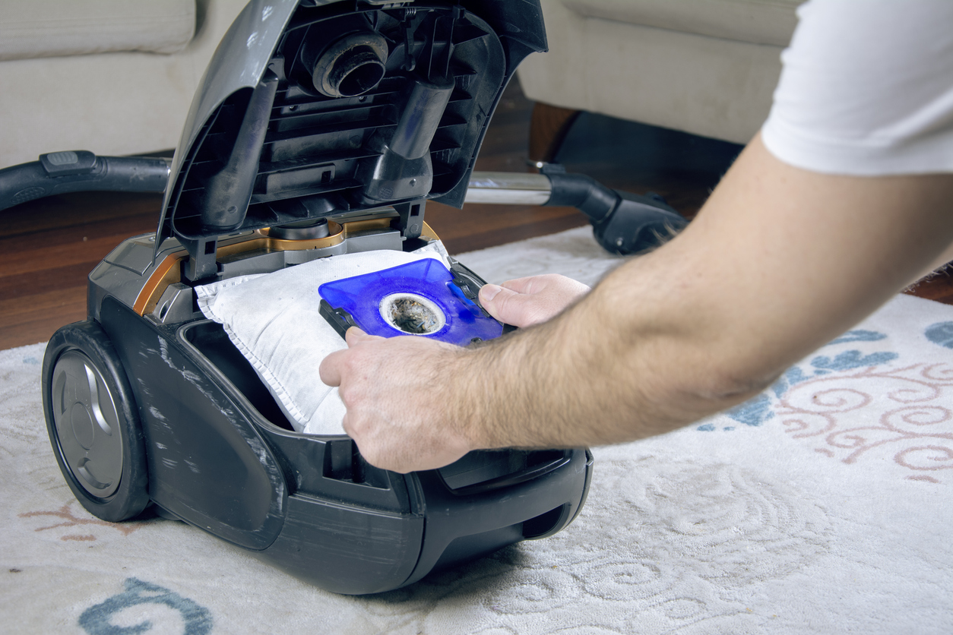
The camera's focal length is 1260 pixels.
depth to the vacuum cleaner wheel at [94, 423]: 38.2 inches.
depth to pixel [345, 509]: 33.2 inches.
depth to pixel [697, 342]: 26.5 inches.
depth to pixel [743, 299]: 25.7 inches.
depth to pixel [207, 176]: 36.0 inches.
